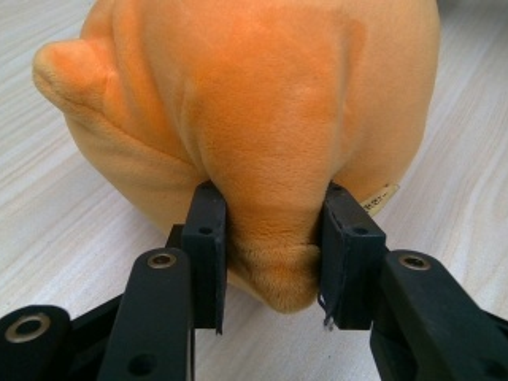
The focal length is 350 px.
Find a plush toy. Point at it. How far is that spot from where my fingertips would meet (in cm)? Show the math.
Where the fingertips would meet: at (269, 213), depth ~ 11.4 cm
Plush toy: at (269, 119), depth ~ 7.8 cm
Ahead = object depth - fingertip depth = 7.8 - 11.4 = -3.6 cm
Right of the fingertips ~ -0.3 cm
Down from the fingertips ~ -2.3 cm
Straight-line distance = sqrt(ahead**2 + right**2 + down**2) = sqrt((-3.6)**2 + (-0.3)**2 + (-2.3)**2) = 4.3 cm
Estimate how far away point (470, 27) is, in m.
0.27
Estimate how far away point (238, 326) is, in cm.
13.6
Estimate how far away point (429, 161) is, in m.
0.19
